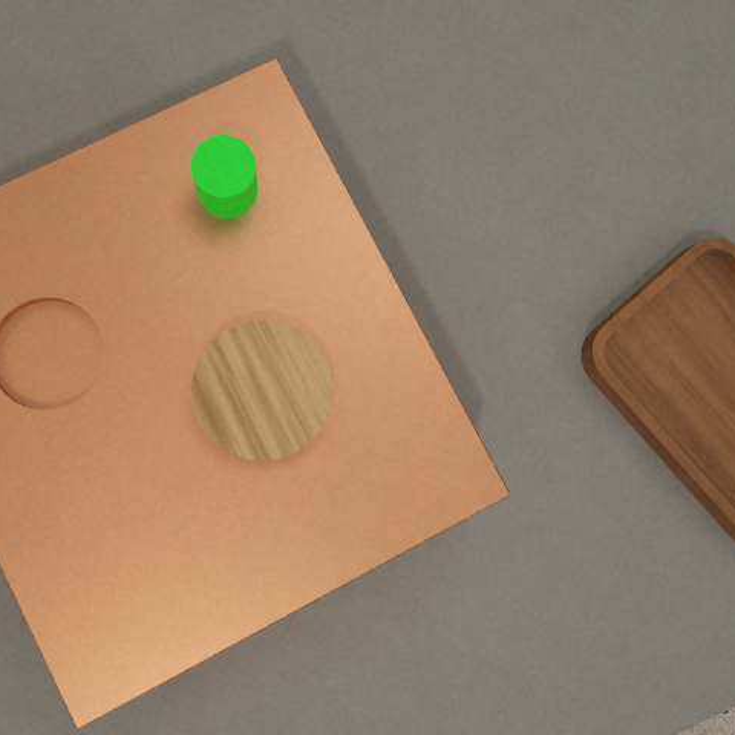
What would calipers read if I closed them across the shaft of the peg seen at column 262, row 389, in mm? 43
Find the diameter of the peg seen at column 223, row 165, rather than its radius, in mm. 19
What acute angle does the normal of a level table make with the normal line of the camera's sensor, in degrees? 10
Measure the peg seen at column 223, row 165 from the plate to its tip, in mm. 21
